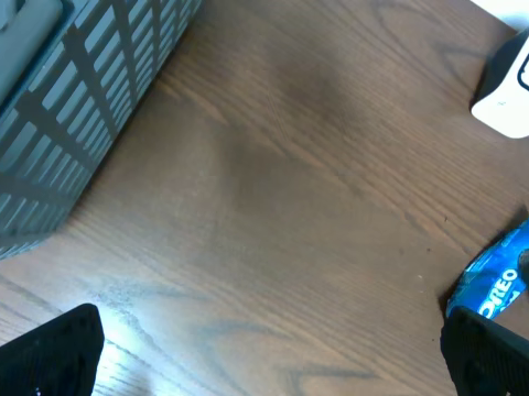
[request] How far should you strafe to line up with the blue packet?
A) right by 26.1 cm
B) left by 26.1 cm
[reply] A)
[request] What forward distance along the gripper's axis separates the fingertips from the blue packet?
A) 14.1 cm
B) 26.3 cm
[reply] B)
